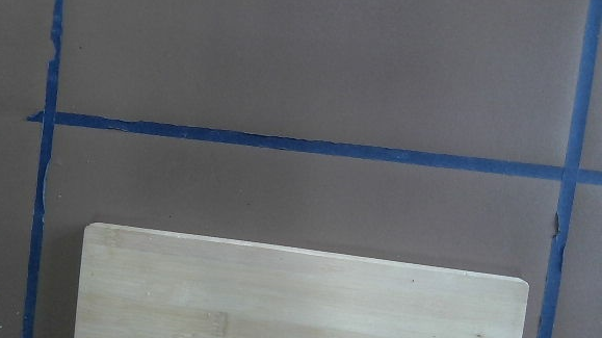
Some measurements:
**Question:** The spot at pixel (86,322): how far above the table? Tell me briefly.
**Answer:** Measured up from the table, the spot at pixel (86,322) is at 0.015 m.

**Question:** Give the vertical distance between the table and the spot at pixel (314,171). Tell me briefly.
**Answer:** Relative to the table, the height of the spot at pixel (314,171) is 0.000 m.

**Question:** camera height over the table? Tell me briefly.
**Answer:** The camera is 0.371 m above the table.

